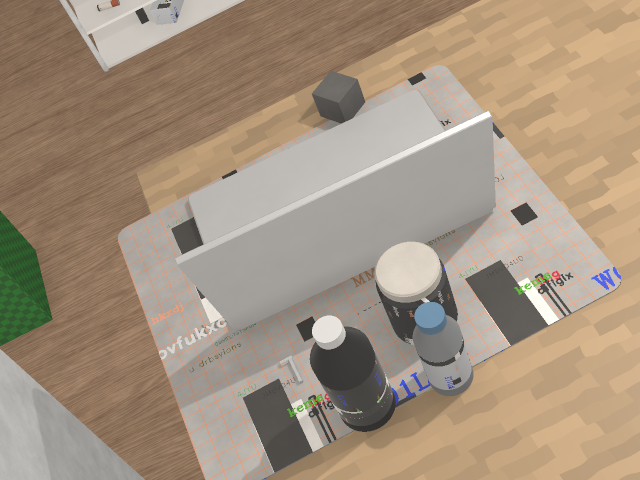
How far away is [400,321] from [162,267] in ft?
1.20

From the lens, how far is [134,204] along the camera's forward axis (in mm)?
2648

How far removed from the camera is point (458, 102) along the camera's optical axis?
4.084ft

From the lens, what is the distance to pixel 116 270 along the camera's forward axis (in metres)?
2.52

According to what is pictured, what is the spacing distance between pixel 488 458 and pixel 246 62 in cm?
210.3

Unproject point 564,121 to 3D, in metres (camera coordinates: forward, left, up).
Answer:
(1.180, -0.308, 0.149)

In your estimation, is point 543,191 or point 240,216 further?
point 240,216

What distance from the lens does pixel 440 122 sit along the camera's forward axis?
121.9 cm

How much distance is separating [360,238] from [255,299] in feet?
0.46

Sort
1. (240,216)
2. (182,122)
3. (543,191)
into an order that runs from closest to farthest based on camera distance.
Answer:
(543,191) → (240,216) → (182,122)

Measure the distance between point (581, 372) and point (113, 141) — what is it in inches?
82.68

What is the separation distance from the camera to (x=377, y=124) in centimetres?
124.5

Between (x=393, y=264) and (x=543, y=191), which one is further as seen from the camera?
(x=543, y=191)

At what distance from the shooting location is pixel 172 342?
114.5 cm

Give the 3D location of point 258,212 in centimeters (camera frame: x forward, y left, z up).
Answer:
(121.3, 8.0, 3.6)

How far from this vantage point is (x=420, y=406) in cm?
100.7

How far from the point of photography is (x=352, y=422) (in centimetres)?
99.1
